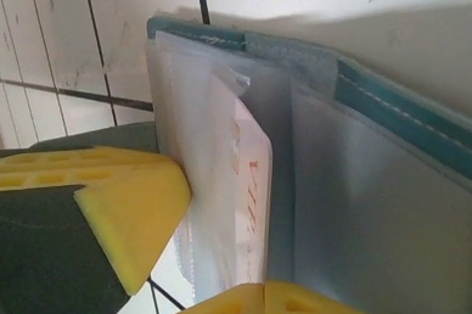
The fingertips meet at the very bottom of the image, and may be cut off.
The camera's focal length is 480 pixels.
> Am I to the right of the card holder seen at (460, 233), meaning I should slide left? Write 1 for yes and 0 for no.
0
> In the gripper's frame of reference, is the card holder seen at (460, 233) up or down from the jaws' axis, and how much? I need it in centimetres.
1.9cm up
> What's the distance from my viewpoint to the card holder seen at (460, 233)? I need it in centimetres.
8.4cm
